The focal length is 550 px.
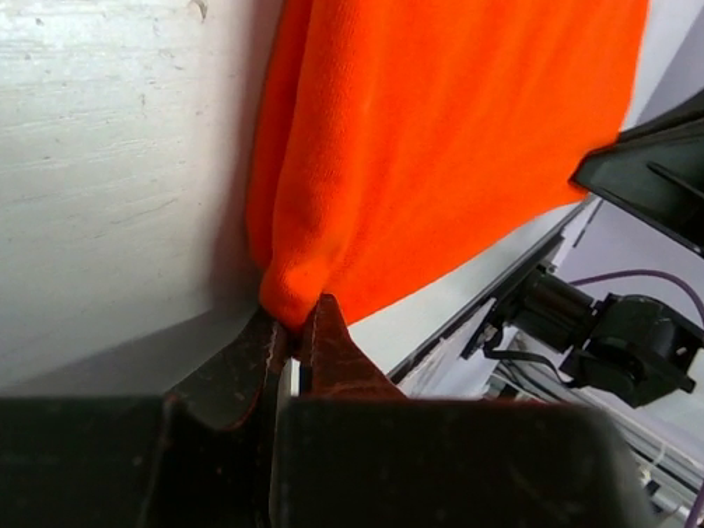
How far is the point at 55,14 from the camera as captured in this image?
0.064 metres

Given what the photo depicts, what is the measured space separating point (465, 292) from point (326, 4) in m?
0.283

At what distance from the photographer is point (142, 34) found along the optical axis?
0.245ft

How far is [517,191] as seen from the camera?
238mm

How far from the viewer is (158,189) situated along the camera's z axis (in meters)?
0.094

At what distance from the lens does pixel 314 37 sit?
0.096 m

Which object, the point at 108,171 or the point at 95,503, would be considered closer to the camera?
the point at 95,503

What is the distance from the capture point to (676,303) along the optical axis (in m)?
0.736

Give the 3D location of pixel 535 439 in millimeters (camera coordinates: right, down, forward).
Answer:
(11, 10, 33)

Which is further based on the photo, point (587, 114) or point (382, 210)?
point (587, 114)

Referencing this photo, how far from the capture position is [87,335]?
99 millimetres

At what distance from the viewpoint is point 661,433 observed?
0.757 meters

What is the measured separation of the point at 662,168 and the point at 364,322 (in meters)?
0.163

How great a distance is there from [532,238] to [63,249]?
17.00 inches

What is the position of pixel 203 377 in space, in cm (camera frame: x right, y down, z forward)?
(-2.4, 1.8, 8.7)

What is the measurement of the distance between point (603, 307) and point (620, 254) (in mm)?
288

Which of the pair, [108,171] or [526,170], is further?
[526,170]

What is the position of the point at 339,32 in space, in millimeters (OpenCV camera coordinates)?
(-2, -41, 96)

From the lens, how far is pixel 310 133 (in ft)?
0.347

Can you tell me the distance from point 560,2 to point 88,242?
0.170m

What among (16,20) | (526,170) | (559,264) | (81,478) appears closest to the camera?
(81,478)

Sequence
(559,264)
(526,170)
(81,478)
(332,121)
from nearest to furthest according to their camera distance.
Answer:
(81,478) < (332,121) < (526,170) < (559,264)

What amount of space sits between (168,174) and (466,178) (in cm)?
12.8
